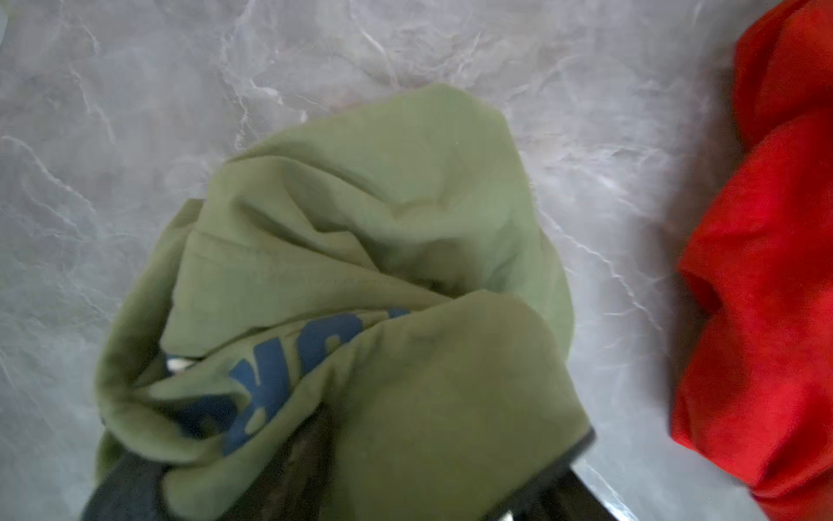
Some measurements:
Counting only the direction the gripper points, the red cloth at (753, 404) is ahead of the jaw tips by 0.016 metres.
Measured against the claw, the red cloth lies right.
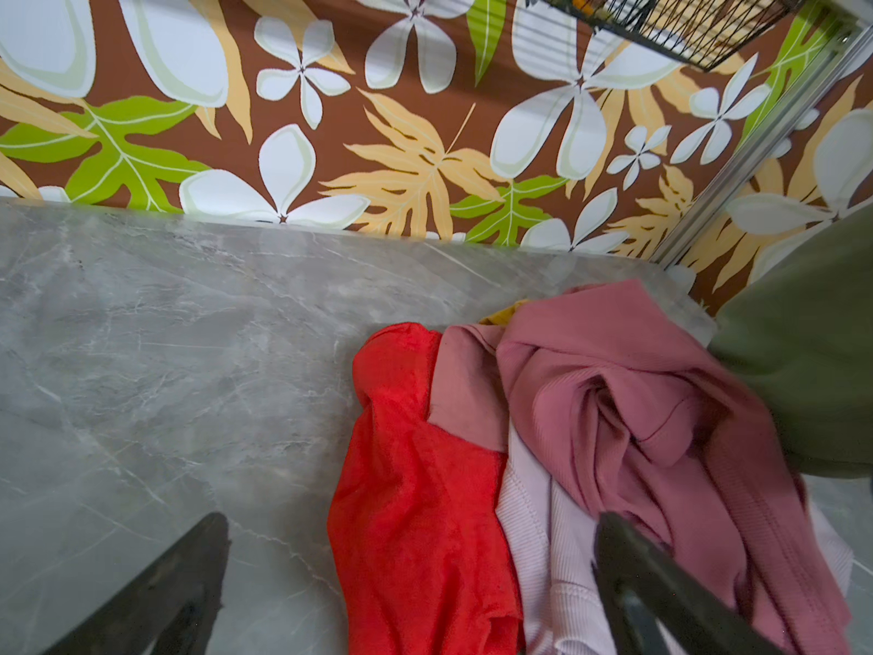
Counting only the direction the gripper points, the red cloth at (425, 569) is ahead of the jaw tips by 0.059 metres.
